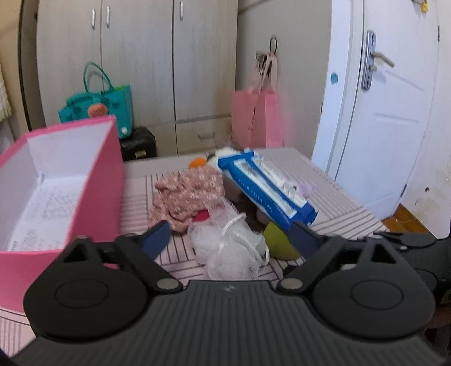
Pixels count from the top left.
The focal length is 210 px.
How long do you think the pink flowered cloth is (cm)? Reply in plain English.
That's around 10.4 cm.
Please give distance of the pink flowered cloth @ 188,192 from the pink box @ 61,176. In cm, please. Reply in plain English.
Just about 29.7 cm.
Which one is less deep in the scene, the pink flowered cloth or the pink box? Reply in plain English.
The pink flowered cloth is closer to the camera.
